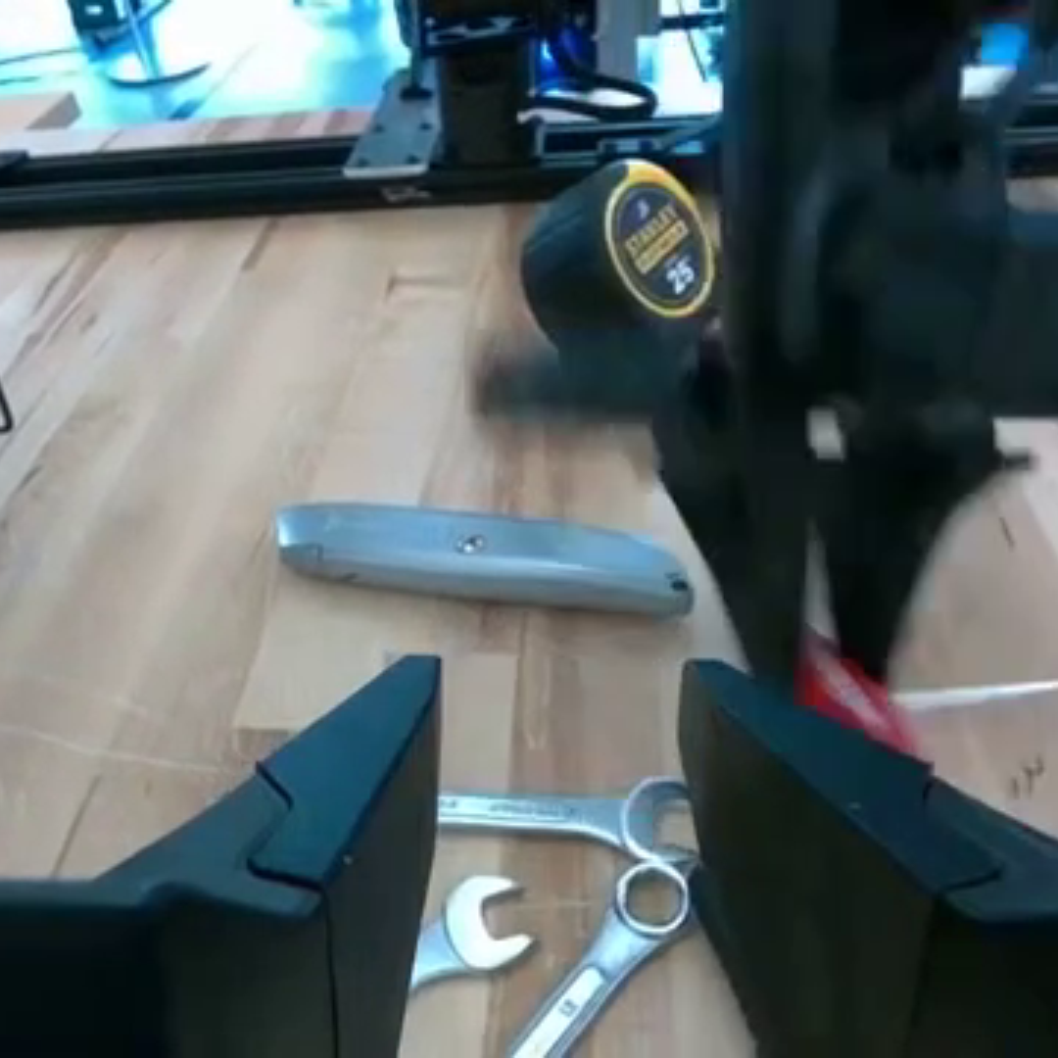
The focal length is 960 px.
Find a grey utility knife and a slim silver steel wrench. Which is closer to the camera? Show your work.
Grey utility knife: at (415, 548), depth: about 32.3 cm
Slim silver steel wrench: at (618, 821), depth: about 25.6 cm
Comparison: 25.6 < 32.3
Closer: slim silver steel wrench
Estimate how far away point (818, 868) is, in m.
0.072
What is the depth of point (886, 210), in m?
0.214
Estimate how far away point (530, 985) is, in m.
0.230
